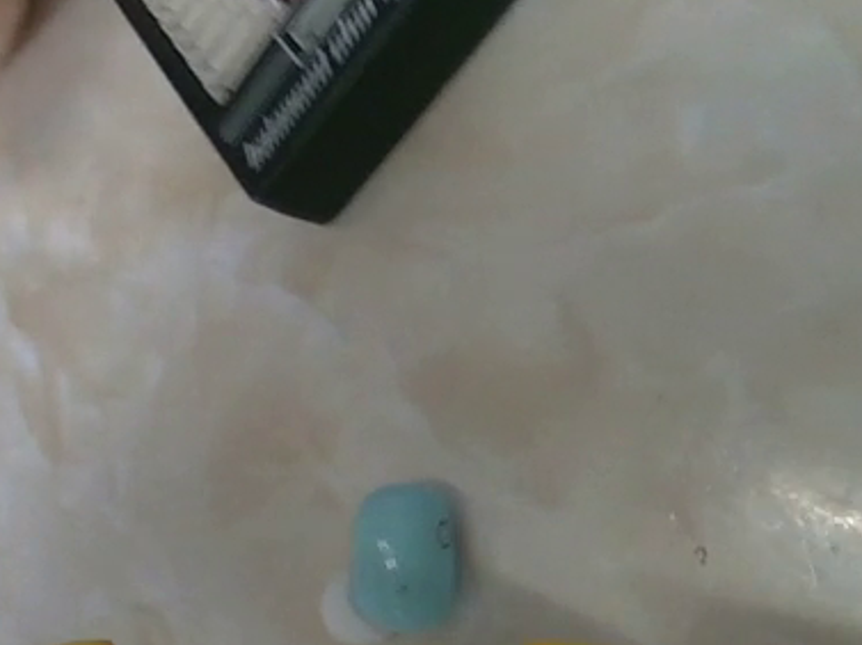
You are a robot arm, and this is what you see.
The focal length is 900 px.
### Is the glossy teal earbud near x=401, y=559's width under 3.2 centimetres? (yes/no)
yes

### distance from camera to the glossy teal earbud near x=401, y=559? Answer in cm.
approx. 12.8 centimetres

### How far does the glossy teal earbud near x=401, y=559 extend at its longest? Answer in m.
approx. 0.021 metres

